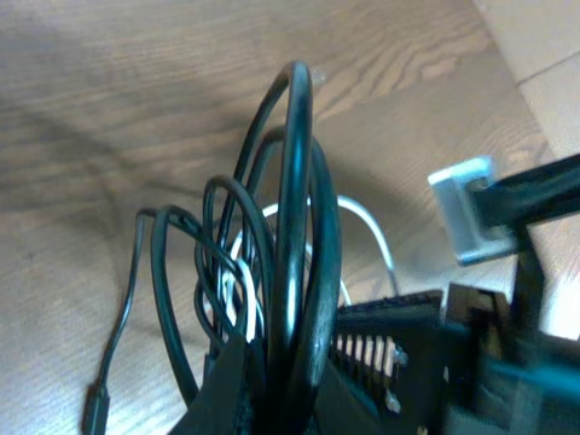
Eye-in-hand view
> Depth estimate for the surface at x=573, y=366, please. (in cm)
14 centimeters, roughly.
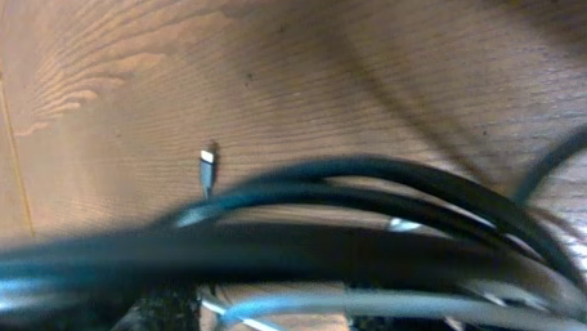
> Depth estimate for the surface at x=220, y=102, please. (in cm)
27 centimeters, roughly.
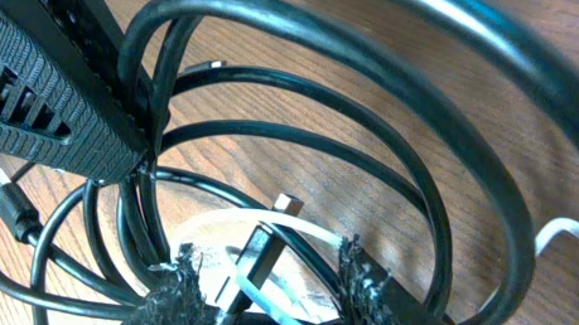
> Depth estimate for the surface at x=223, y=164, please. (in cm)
24 centimeters, roughly.
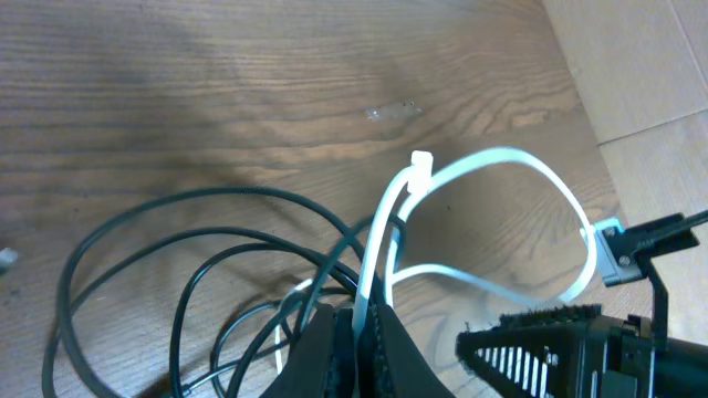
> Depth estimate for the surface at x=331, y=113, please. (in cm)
35 centimeters, roughly.
